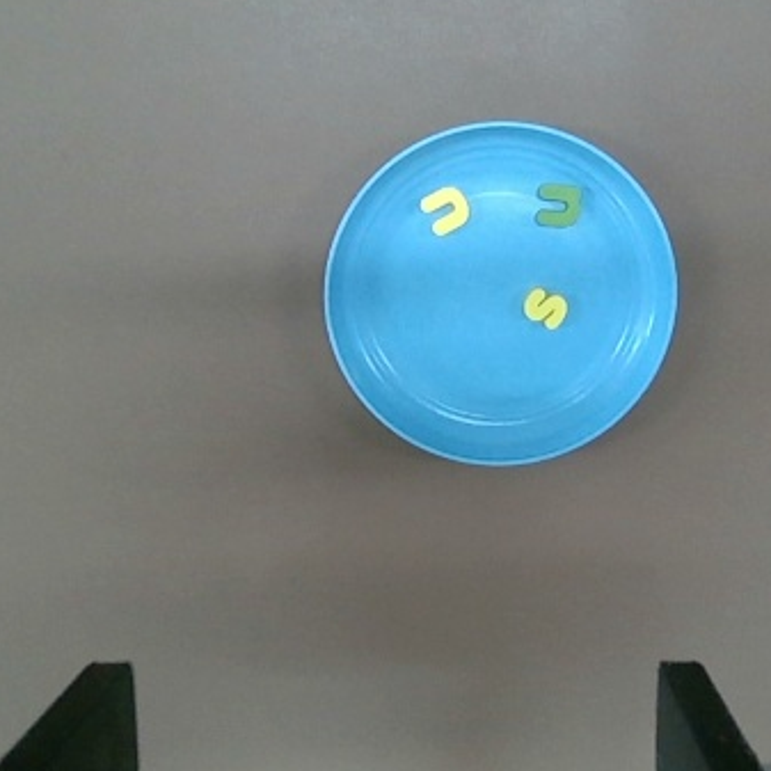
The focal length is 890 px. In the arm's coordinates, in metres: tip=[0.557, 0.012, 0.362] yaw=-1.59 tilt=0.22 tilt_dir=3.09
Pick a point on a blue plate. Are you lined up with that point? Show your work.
Blue plate: at (502, 268)
Going straight down, the gripper lands at: (440, 266)
Gap right in the picture ≈ 0.036 m
Gap up in the picture ≈ -0.002 m
Picture right, in the arm's axes = (cos(yaw), sin(yaw)) = (cos(-1.59), sin(-1.59)) = (-0.019, -1.000)
Picture up, in the arm's axes = (-sin(yaw), cos(yaw)) = (1.000, -0.019)
Move = gap right · picture right + gap up · picture up = 0.036 · (-0.019, -1.000) + (-0.002) · (1.000, -0.019) = (-0.003, -0.036) m
Goal = tip + move = (0.557, 0.012) + (-0.003, -0.036) = (0.554, -0.024) m
Length of the move = √((-0.003)² + (-0.036)²) = 0.036 m
Lined up (within 0.02 m)? 0.036 ≥ 0.02, so no
